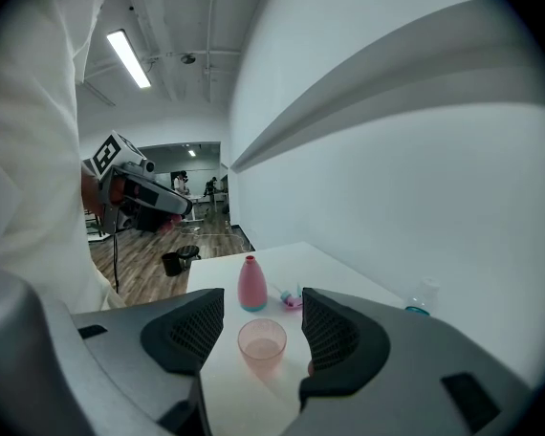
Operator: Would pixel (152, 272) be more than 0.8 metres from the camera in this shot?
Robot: yep
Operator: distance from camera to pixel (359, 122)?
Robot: About 0.478 metres from the camera.
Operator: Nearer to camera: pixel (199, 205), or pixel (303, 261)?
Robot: Going with pixel (303, 261).
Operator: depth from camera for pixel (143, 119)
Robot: Roughly 2.265 metres.
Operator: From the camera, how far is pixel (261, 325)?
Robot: It's roughly 0.219 metres from the lens.
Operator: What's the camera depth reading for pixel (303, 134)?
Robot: It's roughly 0.829 metres from the lens.
